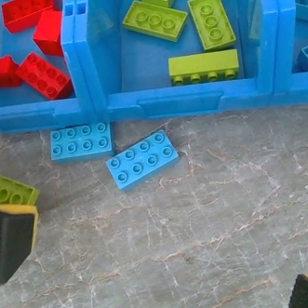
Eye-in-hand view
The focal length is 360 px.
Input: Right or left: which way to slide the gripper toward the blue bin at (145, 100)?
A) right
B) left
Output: A
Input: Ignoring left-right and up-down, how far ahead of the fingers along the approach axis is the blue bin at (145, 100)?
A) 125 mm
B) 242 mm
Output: B
